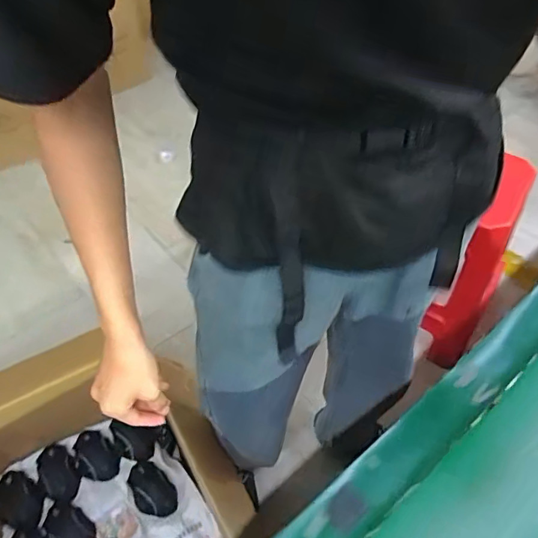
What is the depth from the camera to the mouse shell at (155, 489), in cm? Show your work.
Edge pixels: (152, 462), (152, 515)
True size across the line of sight: about 10.9 cm
Apparent size = 515 - 462 = 53 px
Focal length: about 470 px
Distance = focal length * true size / apparent size = 470 * 10.9 / 53 = 96.7 cm
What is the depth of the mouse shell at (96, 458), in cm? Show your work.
Edge pixels: (96, 430), (96, 480)
True size across the line of sight: about 10.5 cm
Apparent size = 480 - 430 = 50 px
Distance = focal length * true size / apparent size = 470 * 10.5 / 50 = 98.7 cm
